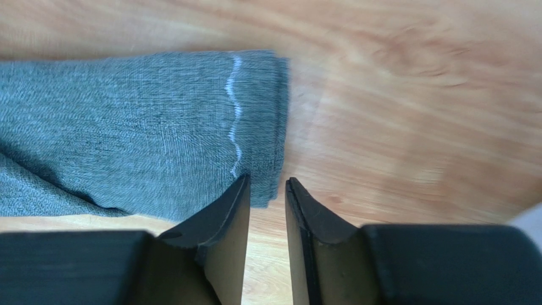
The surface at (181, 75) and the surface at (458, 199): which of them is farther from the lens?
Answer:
the surface at (458, 199)
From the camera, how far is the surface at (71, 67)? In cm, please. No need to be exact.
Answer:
14 cm
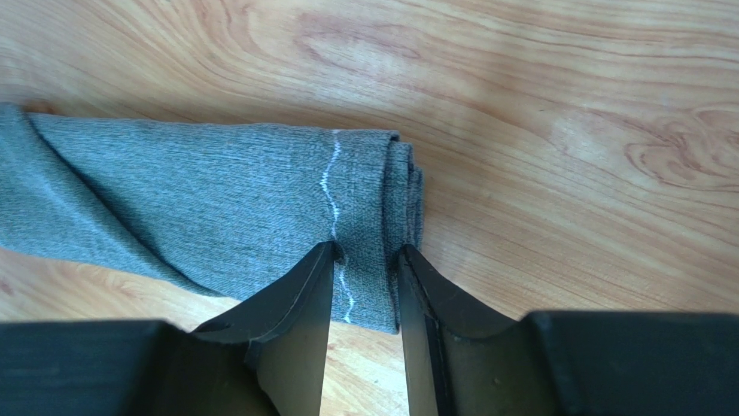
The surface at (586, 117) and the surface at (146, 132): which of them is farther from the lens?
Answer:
the surface at (146, 132)
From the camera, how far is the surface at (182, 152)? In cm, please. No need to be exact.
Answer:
16 cm
